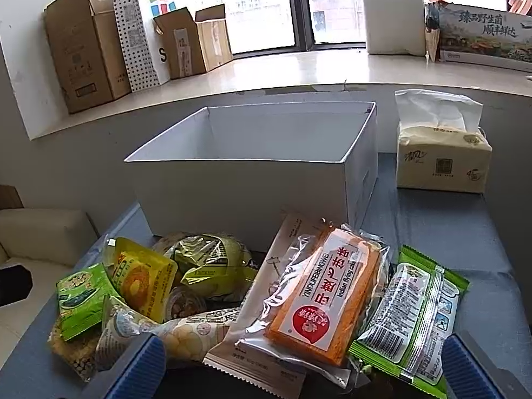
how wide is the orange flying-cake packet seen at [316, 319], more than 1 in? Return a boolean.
true

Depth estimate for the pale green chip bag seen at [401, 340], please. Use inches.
8.7 in

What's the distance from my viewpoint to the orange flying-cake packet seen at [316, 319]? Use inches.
9.2 in

